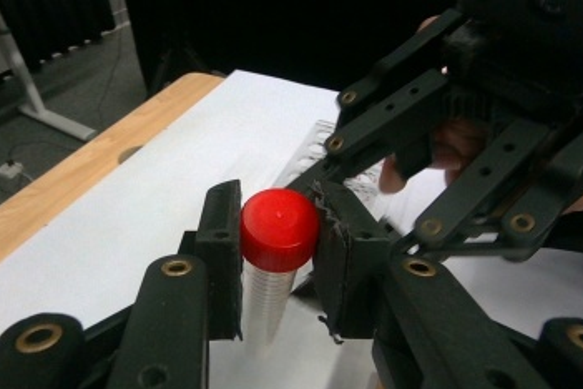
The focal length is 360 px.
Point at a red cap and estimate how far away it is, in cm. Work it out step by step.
Position in the image: (279, 218)
Endpoints: (279, 188), (279, 271)
Size in pixels = 271 - 188 = 83 px
Real size ≈ 2.1 cm
Depth = focal length × real size / size in pixels = 360 × 2.1 / 83 = 9.1 cm
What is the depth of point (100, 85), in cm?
191.9
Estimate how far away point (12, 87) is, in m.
1.942
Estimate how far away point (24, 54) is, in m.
1.999
